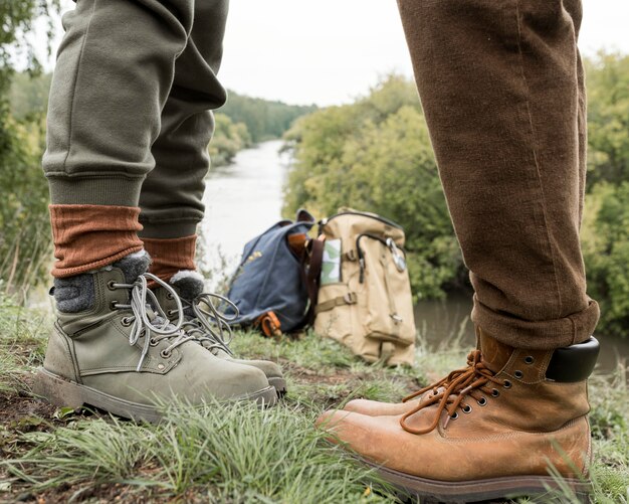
Could you estimate how far the navy blue backpack located at <277, 279> is from the camera (mm)? About 2400 mm.
Can you tell me whether the sage green hiking boot located at <134, 349> or the pant cuff located at <538, 328> is the bigger object? The sage green hiking boot comes out bigger.
